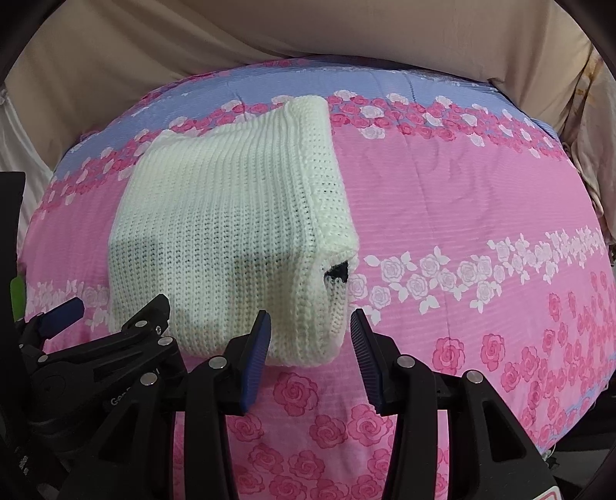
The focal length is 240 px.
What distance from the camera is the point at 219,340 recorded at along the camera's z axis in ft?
0.496

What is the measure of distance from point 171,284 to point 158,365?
0.098 metres

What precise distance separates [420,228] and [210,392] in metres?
0.241

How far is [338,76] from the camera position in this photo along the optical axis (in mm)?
367

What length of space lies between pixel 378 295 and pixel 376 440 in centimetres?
13.6

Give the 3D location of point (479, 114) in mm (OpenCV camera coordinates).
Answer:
(341, -287, 318)

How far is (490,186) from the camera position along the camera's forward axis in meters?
0.253

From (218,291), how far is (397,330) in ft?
0.505

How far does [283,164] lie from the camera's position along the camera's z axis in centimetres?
18.3

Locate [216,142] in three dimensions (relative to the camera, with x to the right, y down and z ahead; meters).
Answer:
(-0.095, -0.123, 0.219)

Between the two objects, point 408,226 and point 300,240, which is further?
point 408,226

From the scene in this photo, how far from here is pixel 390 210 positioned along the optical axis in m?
0.244

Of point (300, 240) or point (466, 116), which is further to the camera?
point (466, 116)

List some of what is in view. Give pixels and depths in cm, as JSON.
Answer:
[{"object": "bed cover", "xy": [462, 192], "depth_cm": 25.0}]

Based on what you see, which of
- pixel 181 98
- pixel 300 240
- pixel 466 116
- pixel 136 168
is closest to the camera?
pixel 300 240

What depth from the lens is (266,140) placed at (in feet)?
0.665

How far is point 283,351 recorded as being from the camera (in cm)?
14.0

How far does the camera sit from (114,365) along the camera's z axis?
68mm
